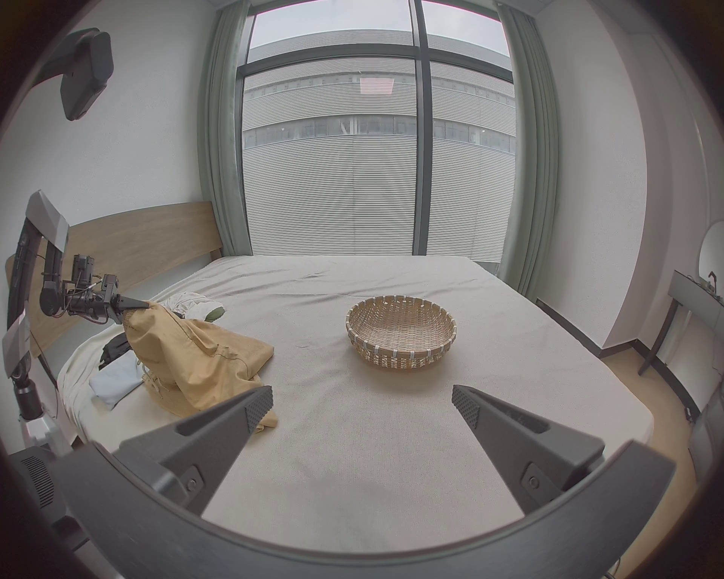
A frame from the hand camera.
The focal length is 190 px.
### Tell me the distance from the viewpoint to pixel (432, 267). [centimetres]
About 112.6 cm.

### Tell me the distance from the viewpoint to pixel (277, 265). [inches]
About 45.7 in.

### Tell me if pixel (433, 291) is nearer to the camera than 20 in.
No.

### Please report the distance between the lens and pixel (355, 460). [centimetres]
About 24.6 cm.

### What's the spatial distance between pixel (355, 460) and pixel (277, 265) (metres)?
About 1.128 m.

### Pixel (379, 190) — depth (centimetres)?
About 135.0 cm.

